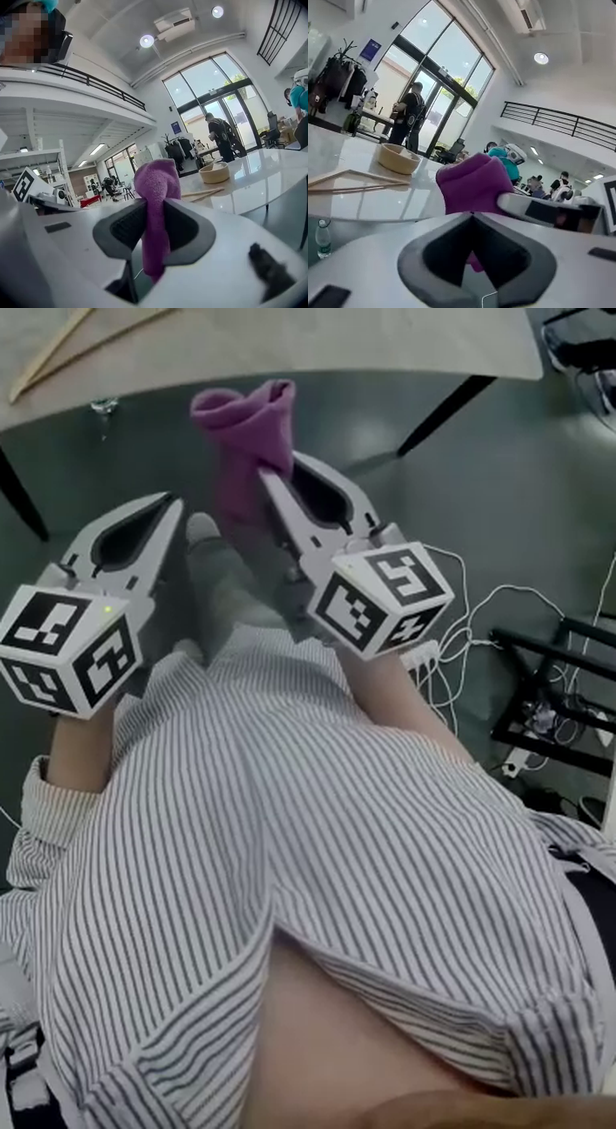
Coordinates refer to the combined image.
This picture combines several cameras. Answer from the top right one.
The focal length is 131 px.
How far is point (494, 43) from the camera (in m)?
3.849
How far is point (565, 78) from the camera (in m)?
4.194
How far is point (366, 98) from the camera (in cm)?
221.8
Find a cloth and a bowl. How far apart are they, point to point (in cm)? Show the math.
Cloth: at (473, 183), depth ≈ 18.1 cm
Bowl: at (399, 159), depth ≈ 57.5 cm
Gap across the image ≈ 33.3 cm
Depth gap = 57.5 − 18.1 = 39.4 cm
Total distance = √(gap across the image² + depth gap²) = √(33.3² + 39.4²) = 51.6 cm
